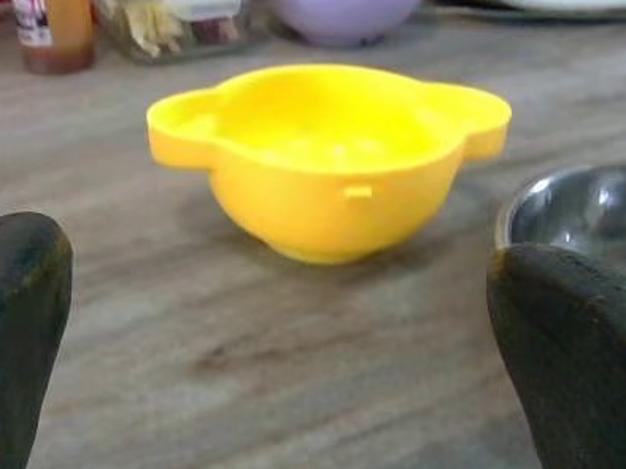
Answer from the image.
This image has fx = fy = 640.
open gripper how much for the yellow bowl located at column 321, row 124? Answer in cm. 11.0cm
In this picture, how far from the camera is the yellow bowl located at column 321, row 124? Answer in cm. 30.0cm
